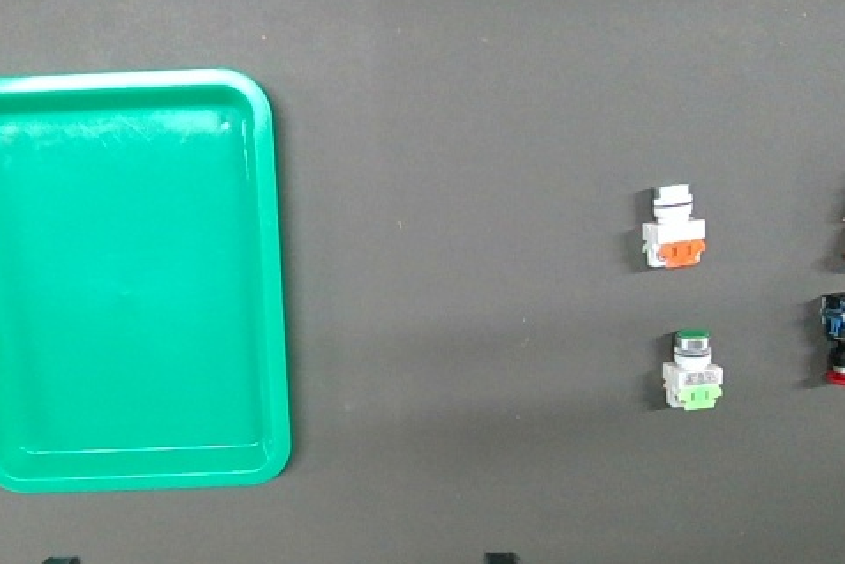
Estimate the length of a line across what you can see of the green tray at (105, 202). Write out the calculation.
Actual size ≈ 33.1 cm
Opposite edges: (93, 74), (115, 489)
Size in pixels = √((115 − 93)² + (489 − 74)²) = 416 px
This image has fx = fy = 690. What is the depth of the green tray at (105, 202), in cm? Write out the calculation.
Depth = focal length × actual size / size in pixels = 690 × 33.1 / 416 = 54.9 cm
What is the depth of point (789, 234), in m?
0.557
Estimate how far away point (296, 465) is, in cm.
60.5
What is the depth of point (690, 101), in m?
0.530
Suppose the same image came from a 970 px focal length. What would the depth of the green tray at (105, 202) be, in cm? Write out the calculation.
Depth = focal length × actual size / size in pixels = 970 × 33.1 / 416 = 77.2 cm
